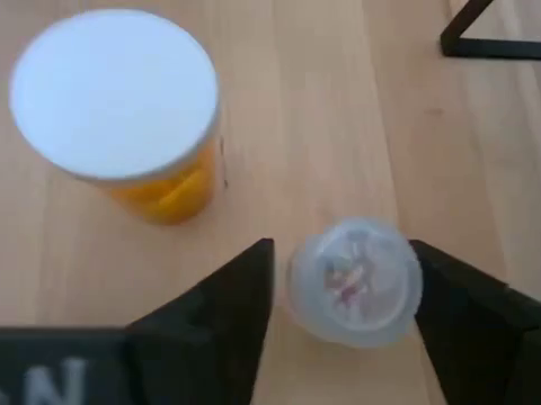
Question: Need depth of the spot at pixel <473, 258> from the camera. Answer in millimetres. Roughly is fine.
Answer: 148

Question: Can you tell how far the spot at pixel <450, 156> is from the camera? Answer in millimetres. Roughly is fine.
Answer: 162

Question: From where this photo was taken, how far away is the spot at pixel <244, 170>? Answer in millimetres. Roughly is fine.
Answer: 149

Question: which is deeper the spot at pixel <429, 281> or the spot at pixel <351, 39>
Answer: spot at pixel <351, 39>

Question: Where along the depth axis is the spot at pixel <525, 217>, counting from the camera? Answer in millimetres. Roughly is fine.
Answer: 157

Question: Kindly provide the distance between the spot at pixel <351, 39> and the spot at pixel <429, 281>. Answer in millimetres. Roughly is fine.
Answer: 134

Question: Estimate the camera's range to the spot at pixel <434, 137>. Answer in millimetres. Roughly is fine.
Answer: 164

